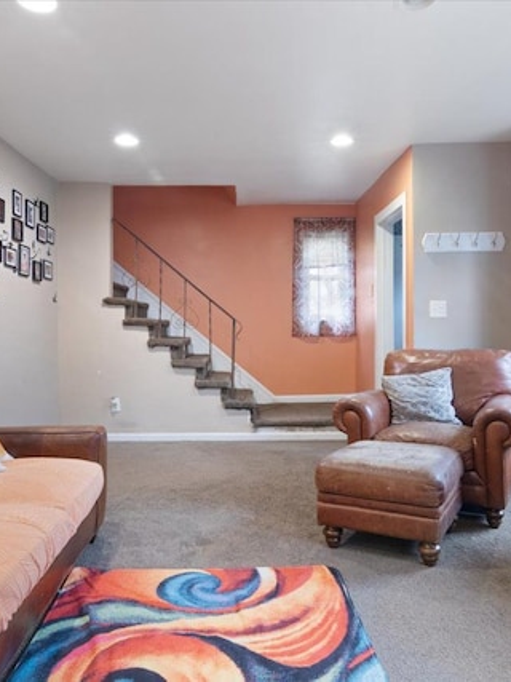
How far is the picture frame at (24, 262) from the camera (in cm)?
381.1
